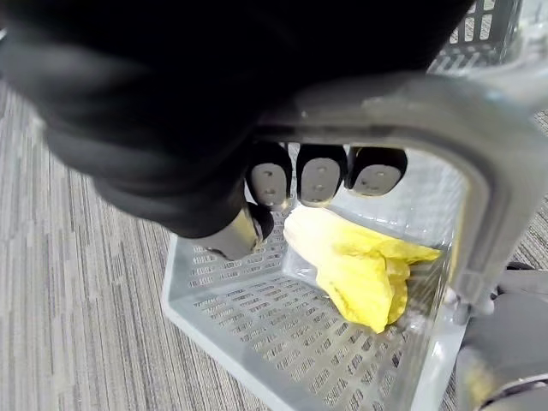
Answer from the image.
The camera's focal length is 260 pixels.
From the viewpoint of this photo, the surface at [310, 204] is 10.5 cm away.
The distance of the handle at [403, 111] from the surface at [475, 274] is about 6.7 cm.
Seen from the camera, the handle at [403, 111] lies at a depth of 5.4 cm.
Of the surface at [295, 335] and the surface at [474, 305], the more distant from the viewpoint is the surface at [295, 335].
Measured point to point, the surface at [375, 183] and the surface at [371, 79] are 4.5 cm apart.
